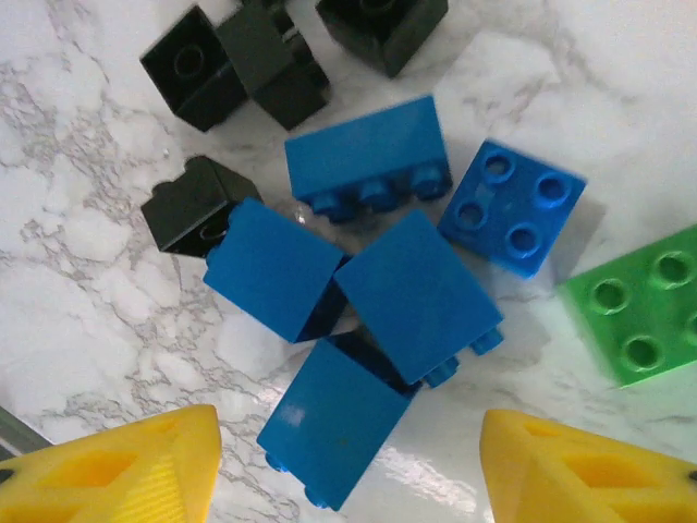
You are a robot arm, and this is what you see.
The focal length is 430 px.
Camera distance of the longest blue brick @ (365,153)? about 0.13 metres
The blue legos @ (376,256): less than 0.2 metres from camera? yes
the depth at the spot at (171,366)? about 0.18 metres
How far away from the viewer does the spot at (491,354) sit? about 0.14 metres
Depth of the spot at (155,352) minus depth of the spot at (404,476)? about 0.04 metres
How much extra distance from the camera does the spot at (66,194) have compared with the spot at (672,78)? about 0.07 metres
